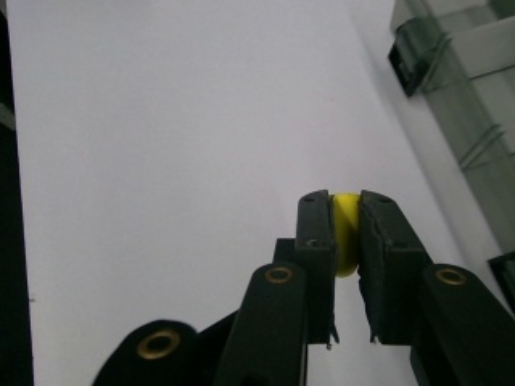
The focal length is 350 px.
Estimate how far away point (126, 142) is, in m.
0.191
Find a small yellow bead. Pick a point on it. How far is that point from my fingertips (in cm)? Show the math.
Where the fingertips would meet: pixel (336, 213), depth ~ 11.2 cm
Small yellow bead: pixel (346, 234), depth ~ 8.9 cm
Ahead = object depth - fingertip depth = 8.9 - 11.2 = -2.3 cm
Right of the fingertips ~ 0.1 cm
Down from the fingertips ~ 0.4 cm
Straight-line distance = sqrt(ahead**2 + right**2 + down**2) = sqrt((-2.3)**2 + 0.1**2 + 0.4**2) = 2.3 cm
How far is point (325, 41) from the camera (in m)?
0.208
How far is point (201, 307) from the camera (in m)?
0.161
